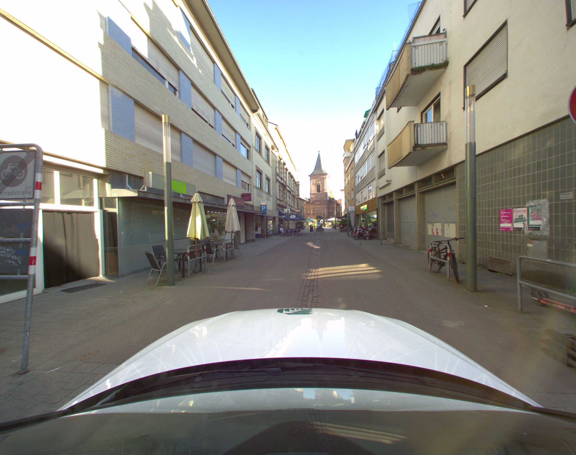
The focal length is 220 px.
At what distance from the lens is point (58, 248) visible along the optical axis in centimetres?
1585

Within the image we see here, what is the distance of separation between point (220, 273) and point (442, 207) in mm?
10050

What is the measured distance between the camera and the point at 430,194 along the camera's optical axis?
10.9 m

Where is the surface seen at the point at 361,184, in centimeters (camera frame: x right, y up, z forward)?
(848, 501, 2645)

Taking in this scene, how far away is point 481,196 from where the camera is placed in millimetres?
6954

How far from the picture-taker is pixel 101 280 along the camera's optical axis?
623 cm

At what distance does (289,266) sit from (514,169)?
705 cm

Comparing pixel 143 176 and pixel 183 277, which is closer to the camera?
pixel 183 277

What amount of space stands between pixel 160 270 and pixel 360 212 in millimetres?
24426

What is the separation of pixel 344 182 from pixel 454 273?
4092 cm

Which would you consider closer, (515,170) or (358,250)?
(515,170)

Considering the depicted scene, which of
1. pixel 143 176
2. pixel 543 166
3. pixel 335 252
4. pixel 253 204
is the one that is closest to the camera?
pixel 543 166

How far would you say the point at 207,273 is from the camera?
699 cm

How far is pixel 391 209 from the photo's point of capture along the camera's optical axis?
57.1 feet

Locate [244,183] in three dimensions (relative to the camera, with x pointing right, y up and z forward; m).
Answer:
(-4.36, 3.84, 19.68)

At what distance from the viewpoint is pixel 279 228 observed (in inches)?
1261

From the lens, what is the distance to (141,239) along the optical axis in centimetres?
739

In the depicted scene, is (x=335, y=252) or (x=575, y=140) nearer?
(x=575, y=140)

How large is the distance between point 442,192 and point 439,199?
0.33 meters

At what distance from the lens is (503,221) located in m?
6.17

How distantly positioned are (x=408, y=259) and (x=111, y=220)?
10.8 m

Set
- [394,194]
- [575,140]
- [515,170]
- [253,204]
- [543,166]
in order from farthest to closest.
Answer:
[253,204] → [394,194] → [515,170] → [543,166] → [575,140]

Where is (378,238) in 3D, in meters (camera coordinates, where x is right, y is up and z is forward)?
(7.70, -1.12, 19.21)
